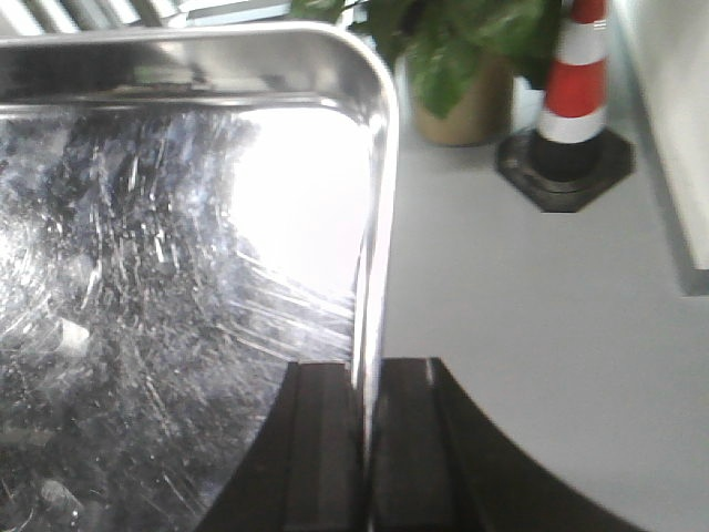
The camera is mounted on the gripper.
Of the surface at 404,500 and the surface at 614,277, the more distant from the viewpoint is the surface at 614,277.
The distance separating the surface at 404,500 and the surface at 581,360 is roughly 1.061 meters.
Along the camera's viewing axis, the surface at 581,360 is 1.046 meters out.
The surface at 453,204 is more remote from the camera than the surface at 523,351 by 0.294 meters.
The surface at 634,501 is at a depth of 0.964 meters.
By my estimate, the surface at 585,510 is 0.072 meters from the camera.
